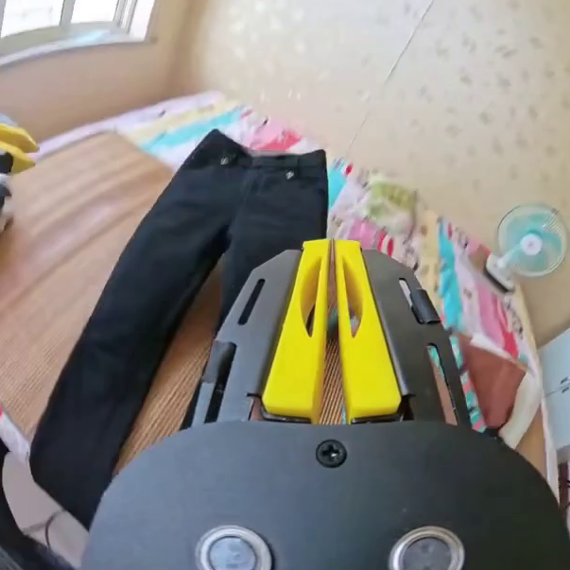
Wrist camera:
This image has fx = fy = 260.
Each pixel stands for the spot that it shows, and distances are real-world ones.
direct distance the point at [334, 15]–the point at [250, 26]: 23.0 in
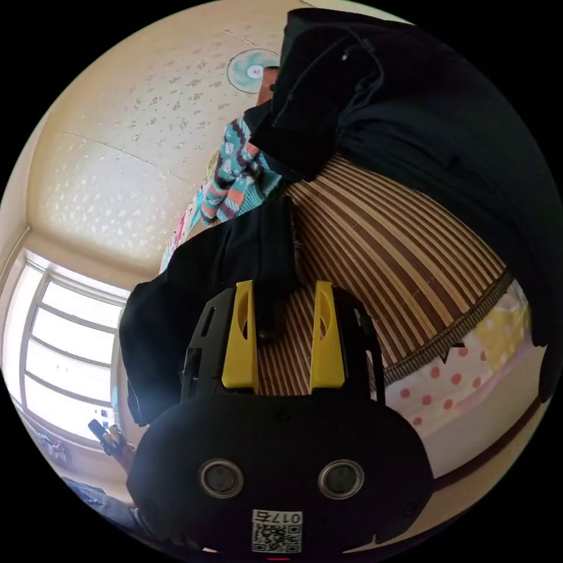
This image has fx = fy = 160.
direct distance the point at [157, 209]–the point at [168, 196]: 8.4 in
